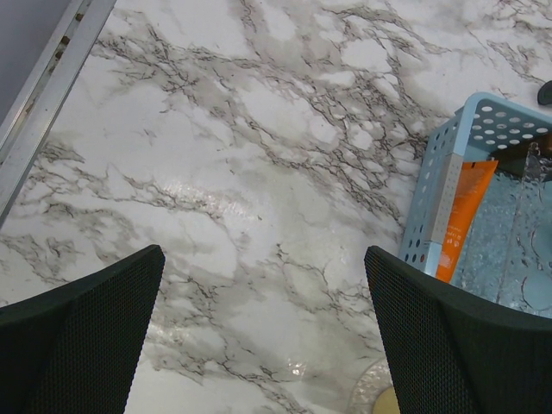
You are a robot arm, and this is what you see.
Would the blue basket at (489, 124) have to move rightward in the picture to reach its centre?
No.
Which way should I slide the crop box to centre the orange tube, left or right?
Right.
Sliding the camera sideways to centre the orange tube, which way should it move, left or right?
Right.
